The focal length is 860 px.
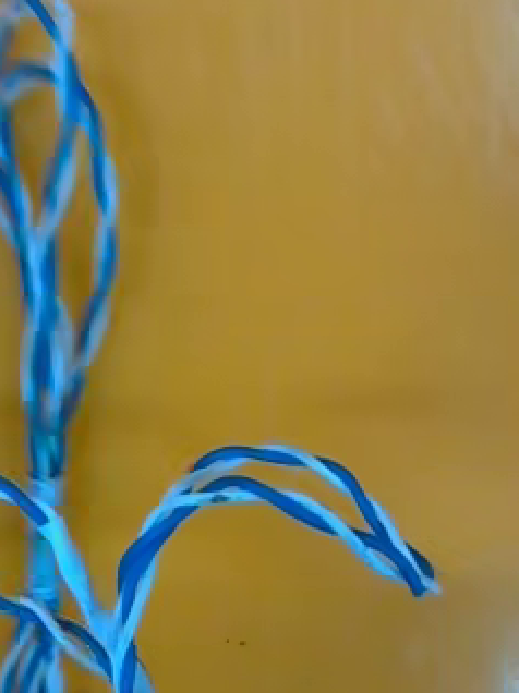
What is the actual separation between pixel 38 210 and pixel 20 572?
2.09 inches

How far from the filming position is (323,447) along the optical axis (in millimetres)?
126

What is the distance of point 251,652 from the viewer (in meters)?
0.13

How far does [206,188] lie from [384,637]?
7.5 cm

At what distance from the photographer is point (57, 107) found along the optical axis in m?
0.11

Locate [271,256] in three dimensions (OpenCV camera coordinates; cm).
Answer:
(0.1, -1.2, 11.8)

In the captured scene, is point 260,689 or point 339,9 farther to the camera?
point 260,689

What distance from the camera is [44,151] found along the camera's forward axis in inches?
4.36

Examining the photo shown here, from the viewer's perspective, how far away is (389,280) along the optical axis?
0.12 m

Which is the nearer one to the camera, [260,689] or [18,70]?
[18,70]

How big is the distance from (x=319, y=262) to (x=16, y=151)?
4.2 cm

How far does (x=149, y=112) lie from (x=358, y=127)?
0.089 feet

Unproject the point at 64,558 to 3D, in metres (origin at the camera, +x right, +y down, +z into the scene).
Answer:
(-0.028, 0.031, 0.121)

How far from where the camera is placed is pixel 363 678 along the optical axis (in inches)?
5.36

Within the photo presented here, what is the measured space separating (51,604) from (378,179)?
0.08 metres

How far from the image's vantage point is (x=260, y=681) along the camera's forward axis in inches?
5.27

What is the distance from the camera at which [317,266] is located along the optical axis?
120 millimetres

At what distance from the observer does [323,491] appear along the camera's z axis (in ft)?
0.42

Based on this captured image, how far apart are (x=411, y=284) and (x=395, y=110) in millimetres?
23

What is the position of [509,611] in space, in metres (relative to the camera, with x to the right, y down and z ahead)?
(0.039, 0.042, 0.137)
